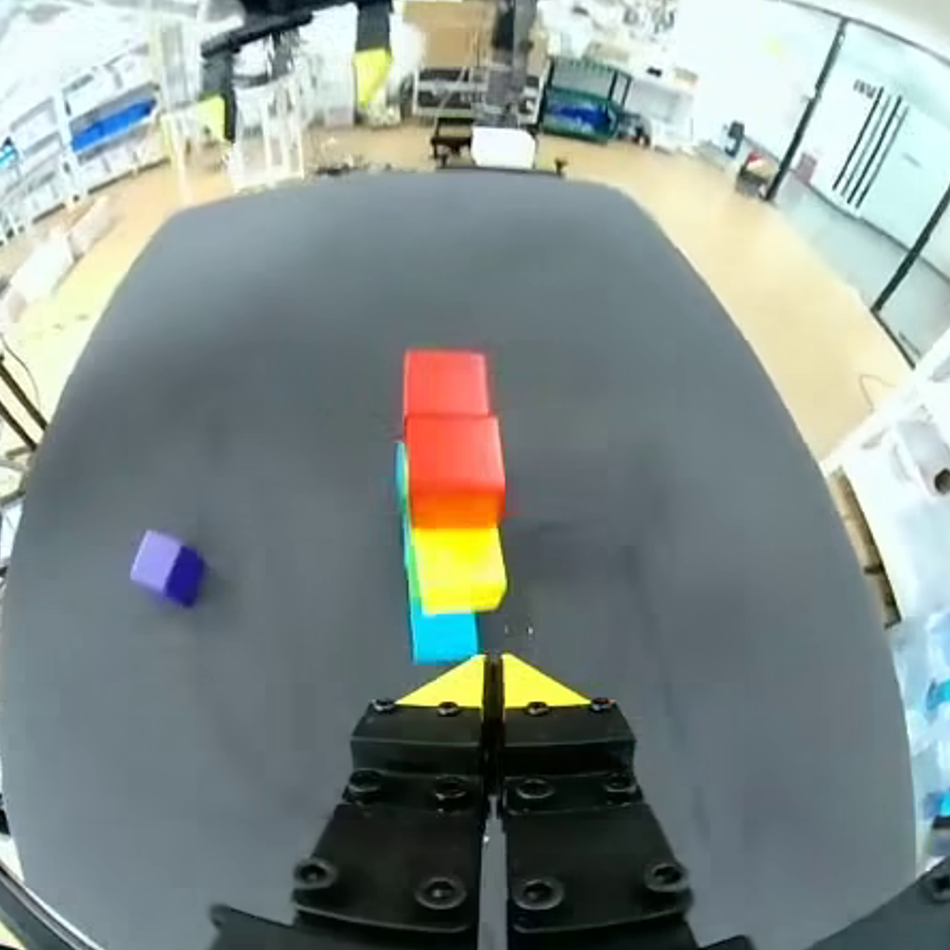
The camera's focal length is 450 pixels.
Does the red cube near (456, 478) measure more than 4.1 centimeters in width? No
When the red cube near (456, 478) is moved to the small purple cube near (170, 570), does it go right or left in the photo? Left
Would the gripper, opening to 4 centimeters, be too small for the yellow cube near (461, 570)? No
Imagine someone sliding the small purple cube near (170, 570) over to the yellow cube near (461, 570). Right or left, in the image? Right
